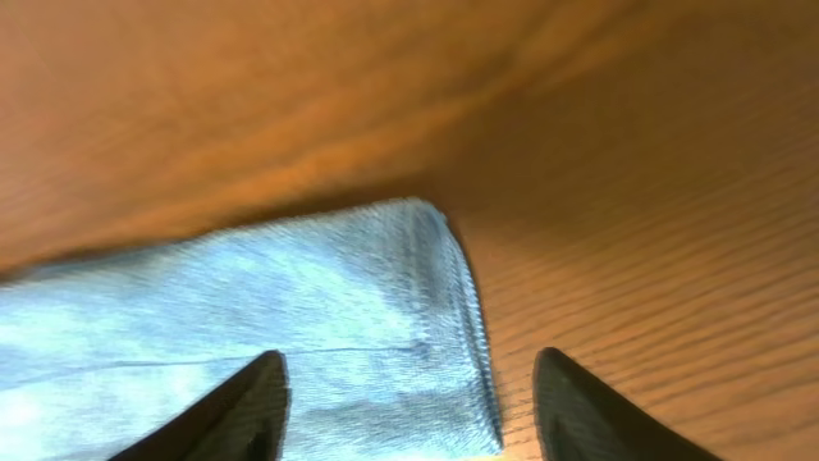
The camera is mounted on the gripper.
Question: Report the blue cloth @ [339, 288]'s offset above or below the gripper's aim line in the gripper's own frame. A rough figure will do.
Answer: Down: 0.03m

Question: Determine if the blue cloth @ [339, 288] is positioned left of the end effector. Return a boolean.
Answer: True

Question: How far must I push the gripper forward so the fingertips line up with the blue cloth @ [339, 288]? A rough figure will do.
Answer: Roughly 0.08m

